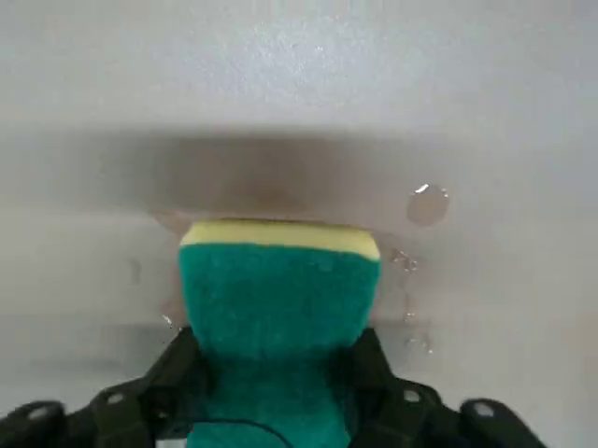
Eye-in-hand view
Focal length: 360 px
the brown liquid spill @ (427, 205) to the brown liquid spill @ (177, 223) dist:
10.2 cm
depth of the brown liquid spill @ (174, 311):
15.7 cm
